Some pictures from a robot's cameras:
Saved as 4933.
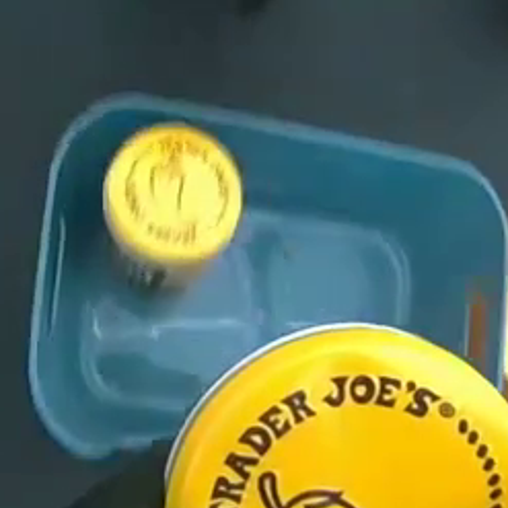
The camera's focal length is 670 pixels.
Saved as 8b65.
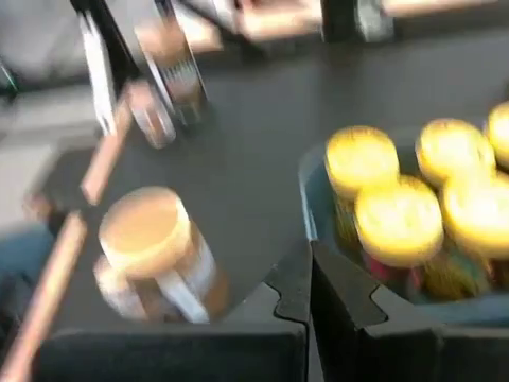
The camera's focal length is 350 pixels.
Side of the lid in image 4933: left.
